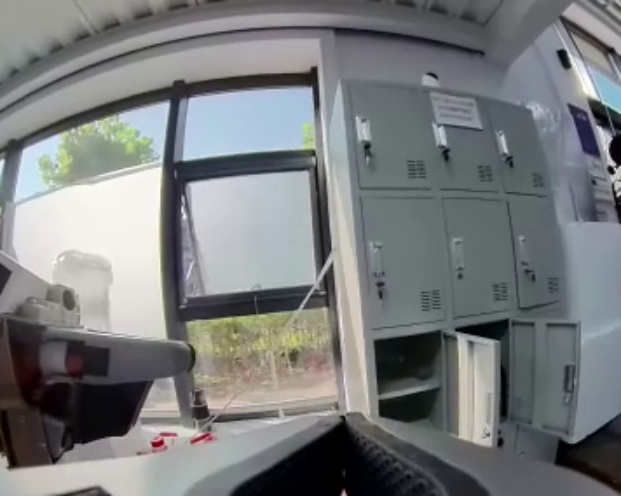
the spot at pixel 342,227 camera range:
103.0 cm
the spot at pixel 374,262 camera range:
79.9 cm
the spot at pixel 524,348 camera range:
71.4 cm
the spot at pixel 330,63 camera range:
140.7 cm
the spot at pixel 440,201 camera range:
83.9 cm
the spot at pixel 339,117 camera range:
95.1 cm
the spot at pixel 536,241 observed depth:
82.2 cm
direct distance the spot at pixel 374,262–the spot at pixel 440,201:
32.5 cm
